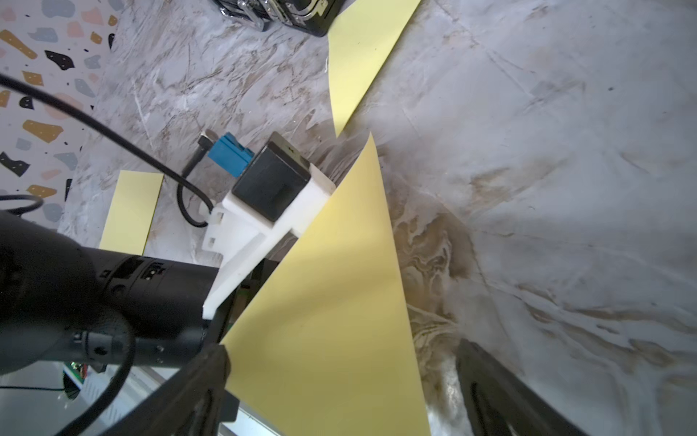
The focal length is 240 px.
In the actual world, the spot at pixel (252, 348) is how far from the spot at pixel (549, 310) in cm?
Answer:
16.7
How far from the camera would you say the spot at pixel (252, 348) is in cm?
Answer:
10.3
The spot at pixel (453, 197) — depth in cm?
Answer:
18.0
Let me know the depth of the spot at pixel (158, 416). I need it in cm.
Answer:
6.4
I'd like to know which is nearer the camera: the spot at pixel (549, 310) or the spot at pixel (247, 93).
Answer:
spot at pixel (549, 310)
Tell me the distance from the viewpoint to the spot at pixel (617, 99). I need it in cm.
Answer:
14.9
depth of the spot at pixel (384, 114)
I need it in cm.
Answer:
21.7
